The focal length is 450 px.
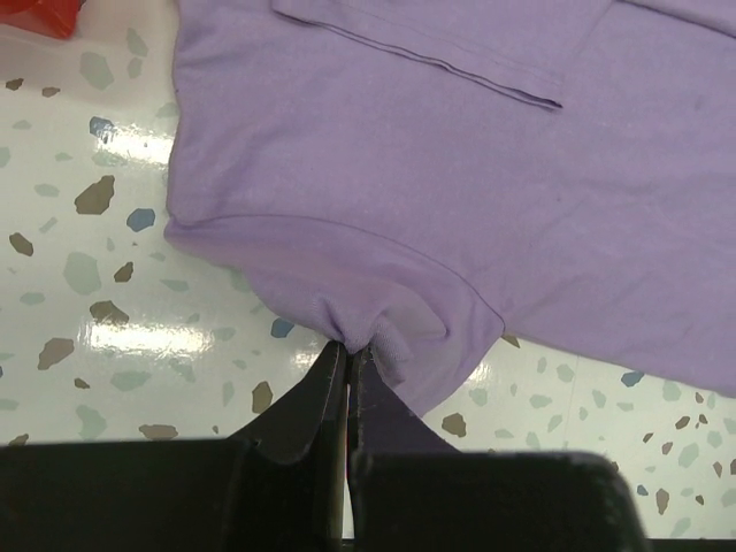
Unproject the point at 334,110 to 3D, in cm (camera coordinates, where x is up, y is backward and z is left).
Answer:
(10.1, -26.7, 2.5)

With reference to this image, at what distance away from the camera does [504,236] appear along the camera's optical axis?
0.30 m

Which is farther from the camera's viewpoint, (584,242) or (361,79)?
(584,242)

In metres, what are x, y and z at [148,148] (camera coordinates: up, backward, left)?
(0.073, -0.247, 0.126)

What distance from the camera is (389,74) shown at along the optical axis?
0.893 ft

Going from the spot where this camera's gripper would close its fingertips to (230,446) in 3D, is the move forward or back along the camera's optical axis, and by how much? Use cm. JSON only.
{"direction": "back", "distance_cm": 11.2}

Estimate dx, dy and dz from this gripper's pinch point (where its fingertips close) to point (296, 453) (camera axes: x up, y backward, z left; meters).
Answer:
(-0.001, 0.082, 0.004)

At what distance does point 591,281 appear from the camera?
0.31 m

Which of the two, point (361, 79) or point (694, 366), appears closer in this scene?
point (361, 79)

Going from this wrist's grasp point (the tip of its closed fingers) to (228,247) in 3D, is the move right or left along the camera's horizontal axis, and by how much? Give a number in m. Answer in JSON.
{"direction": "left", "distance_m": 0.074}

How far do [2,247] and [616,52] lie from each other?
0.40 meters

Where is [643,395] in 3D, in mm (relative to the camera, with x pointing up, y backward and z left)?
(-86, -330, -199)

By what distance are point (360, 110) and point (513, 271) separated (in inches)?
5.64

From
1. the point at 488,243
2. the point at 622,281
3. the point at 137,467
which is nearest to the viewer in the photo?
the point at 137,467

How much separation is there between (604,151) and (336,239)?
0.644ft

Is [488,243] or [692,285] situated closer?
[488,243]

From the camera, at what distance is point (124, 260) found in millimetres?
249

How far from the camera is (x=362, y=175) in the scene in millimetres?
274

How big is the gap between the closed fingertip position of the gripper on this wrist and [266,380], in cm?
14.0

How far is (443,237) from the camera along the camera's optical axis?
288 millimetres

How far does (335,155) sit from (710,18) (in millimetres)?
289

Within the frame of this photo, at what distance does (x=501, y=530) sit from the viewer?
0.03 meters

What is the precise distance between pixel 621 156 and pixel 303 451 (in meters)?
0.33

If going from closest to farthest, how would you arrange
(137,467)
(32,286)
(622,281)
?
(137,467) < (32,286) < (622,281)

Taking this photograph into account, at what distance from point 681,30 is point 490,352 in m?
0.26

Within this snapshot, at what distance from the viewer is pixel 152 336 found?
255mm

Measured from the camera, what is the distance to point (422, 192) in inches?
11.11
